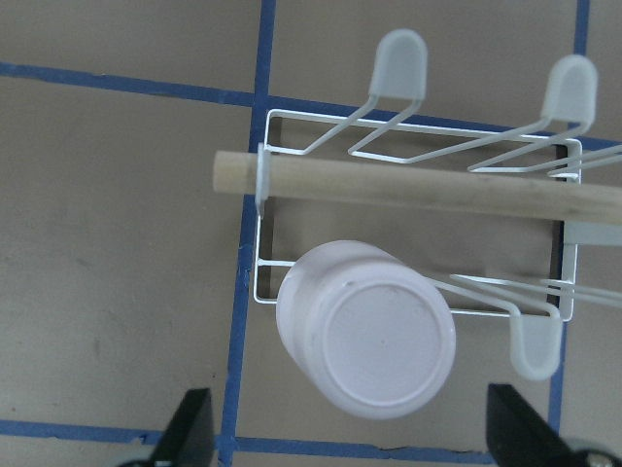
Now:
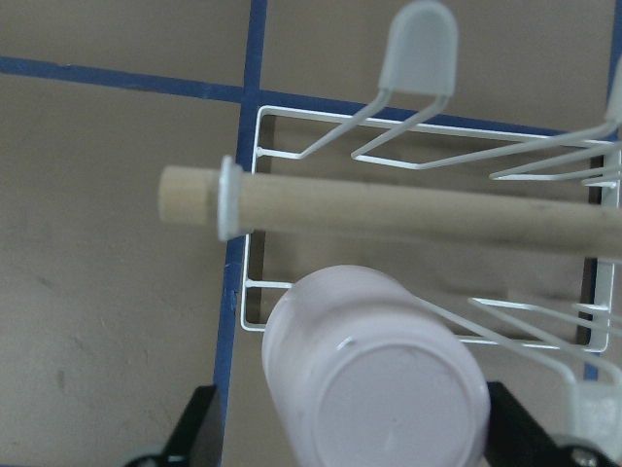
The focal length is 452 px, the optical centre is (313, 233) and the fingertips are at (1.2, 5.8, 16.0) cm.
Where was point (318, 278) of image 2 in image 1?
[322, 248]
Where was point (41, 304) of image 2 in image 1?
[79, 282]
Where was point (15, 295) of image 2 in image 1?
[56, 274]
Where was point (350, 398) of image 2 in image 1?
[350, 324]
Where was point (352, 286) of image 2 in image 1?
[350, 250]
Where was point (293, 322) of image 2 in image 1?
[304, 279]
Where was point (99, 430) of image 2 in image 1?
[130, 392]
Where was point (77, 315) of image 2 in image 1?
[111, 292]
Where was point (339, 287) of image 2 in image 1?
[340, 251]
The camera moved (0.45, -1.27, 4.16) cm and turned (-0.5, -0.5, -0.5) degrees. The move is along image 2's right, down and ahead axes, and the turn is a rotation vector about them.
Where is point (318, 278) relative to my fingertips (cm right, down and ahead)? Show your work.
Same point in image 1: (322, 248)
Lens distortion: small
Without the rotation = (322, 248) rotated by (0.5, 0.5, 0.5) degrees = (326, 244)
Disparity in y = 244 - 278 = -34 px
Pixels from centre = 244 - 233 = 11 px
Depth = (focal length * move down - pixels from centre * move ahead) / disparity = (452 * (-1.27) - 11 * 4.16) / (-34) = (-574.04 - 45.76) / (-34) = -619.8 / (-34) = 18.2 cm
Right of the camera = (x - centre x) * depth / focal length = (318 - 313) * 18.2 / 452 = 0.2 cm
Down from the camera = (y - centre y) * depth / focal length = (278 - 233) * 18.2 / 452 = 1.8 cm
Offset = (right, down, depth) - fingertips = (0.2, 1.8, 18.2) - (1.2, 5.8, 16.0) = (-1.0, -4.0, 2.2) cm
Is that point where the fingertips would close? no
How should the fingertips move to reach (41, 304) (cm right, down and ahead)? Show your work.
Same point in image 1: (79, 282)
Lens distortion: small
Without the rotation = (79, 282) rotated by (0.5, 0.5, 0.5) degrees = (84, 276)
Disparity in x = 84 - 41 = 43 px
Pixels from centre = 84 - 313 = -229 px
Depth = (focal length * move right - pixels from centre * move ahead) / disparity = (452 * 0.45 - (-229) * 4.16) / 43 = (203.4 - (-952.64)) / 43 = 1156.04 / 43 = 26.9 cm
Right of the camera = (x - centre x) * depth / focal length = (41 - 313) * 26.9 / 452 = -16.2 cm
Down from the camera = (y - centre y) * depth / focal length = (304 - 233) * 26.9 / 452 = 4.2 cm
Offset = (right, down, depth) - fingertips = (-16.2, 4.2, 26.9) - (1.2, 5.8, 16.0) = (-17.4, -1.6, 10.9) cm
Is that point where the fingertips would close? no
